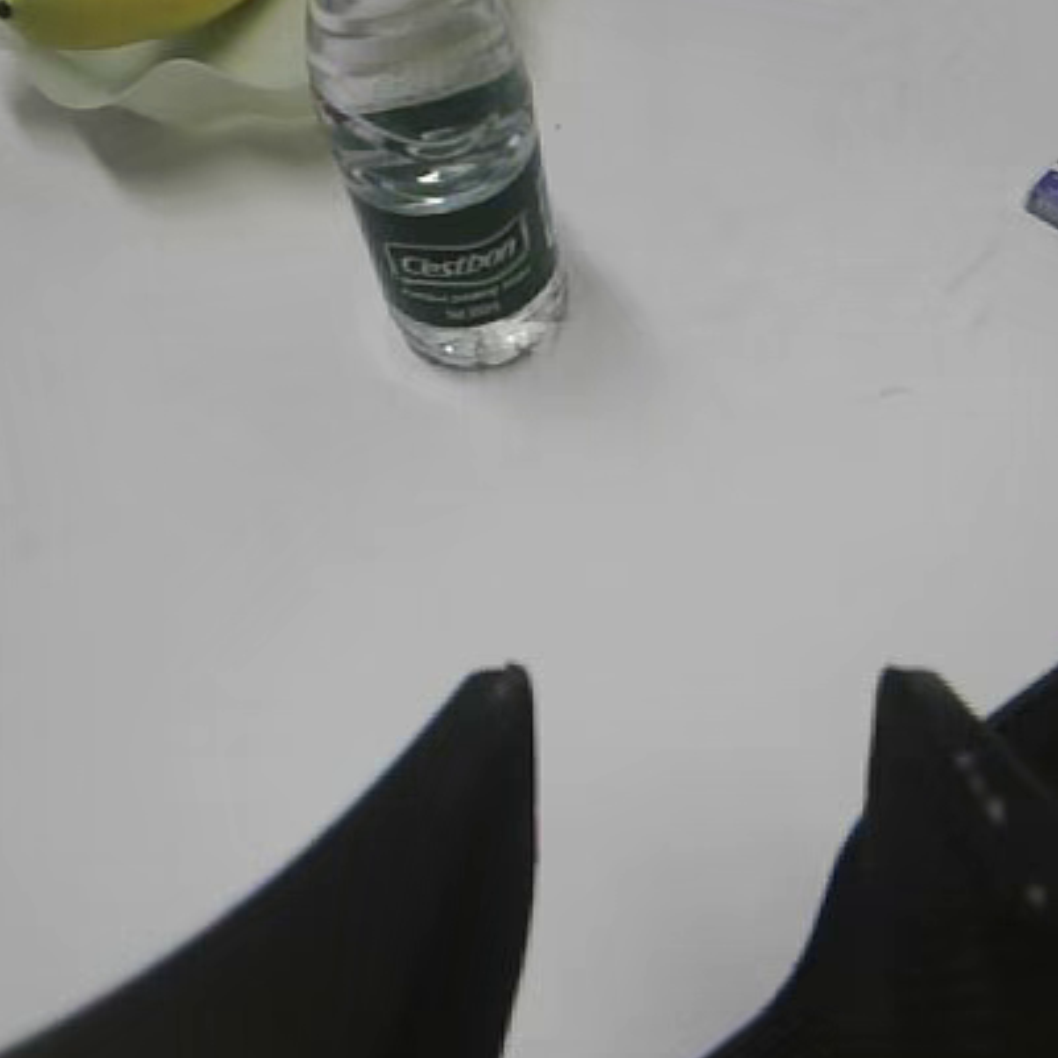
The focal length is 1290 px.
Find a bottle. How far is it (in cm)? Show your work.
Position in the image: (420, 85)
Opposite edges: (326, 123), (518, 58)
Apparent size = √((518 − 326)² + (123 − 58)²) = 203 px
Actual size ≈ 5.3 cm
Distance from the camera = focal length × actual size / apparent size = 1290 × 5.3 / 203 = 33.7 cm
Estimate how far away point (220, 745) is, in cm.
36.0
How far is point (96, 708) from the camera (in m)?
0.367
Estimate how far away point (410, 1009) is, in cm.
7.3
